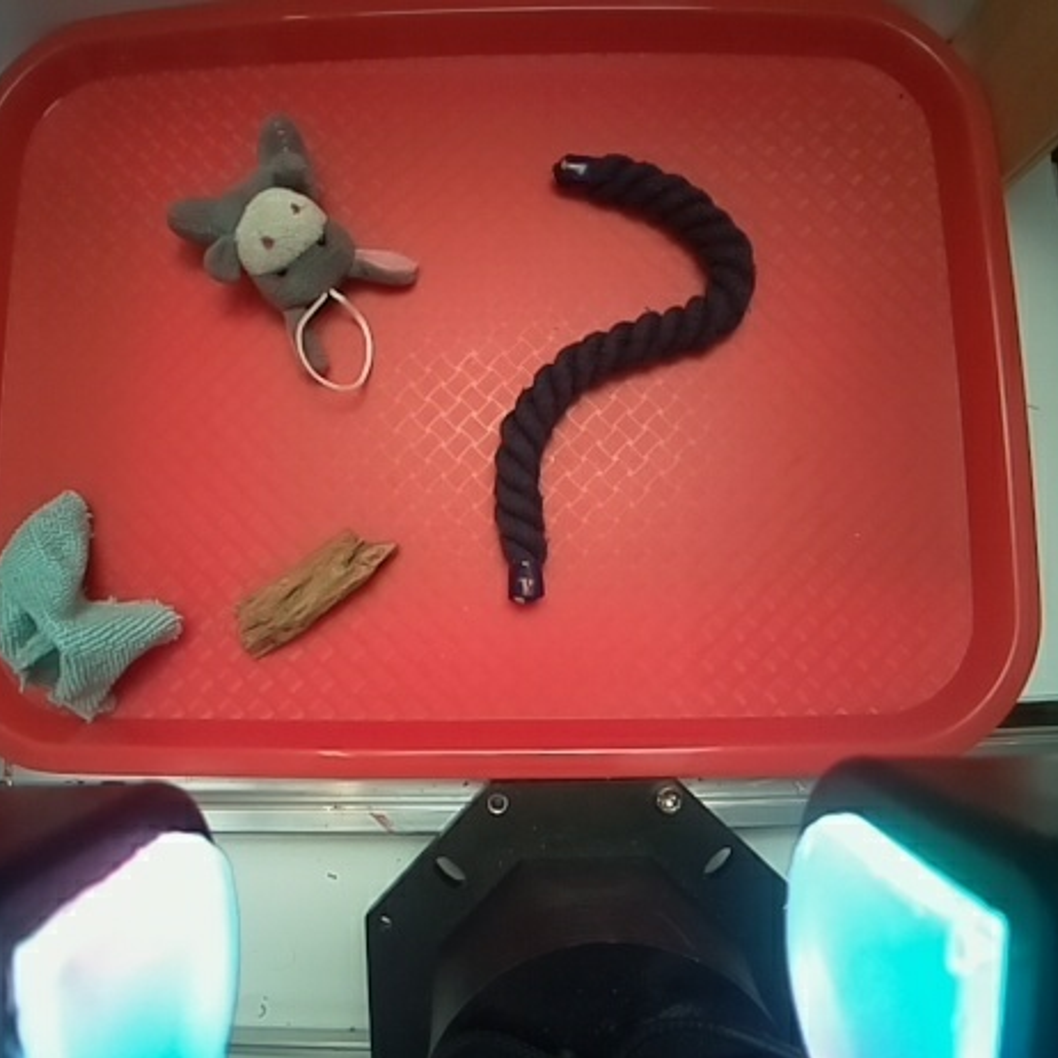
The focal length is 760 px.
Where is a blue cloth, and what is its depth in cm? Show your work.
Location: (62, 608)
Endpoints: (9, 541), (122, 676)
Size in pixels = √((122 - 9)² + (676 - 541)²) = 176 px
Real size ≈ 6.7 cm
Distance from the camera = focal length × real size / size in pixels = 760 × 6.7 / 176 = 28.9 cm
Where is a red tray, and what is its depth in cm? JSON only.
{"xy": [468, 701], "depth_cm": 28.1}
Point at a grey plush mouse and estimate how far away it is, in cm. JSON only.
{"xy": [278, 232], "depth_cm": 26.9}
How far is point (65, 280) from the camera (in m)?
0.294
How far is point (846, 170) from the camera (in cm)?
29.3
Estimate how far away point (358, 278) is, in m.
0.289
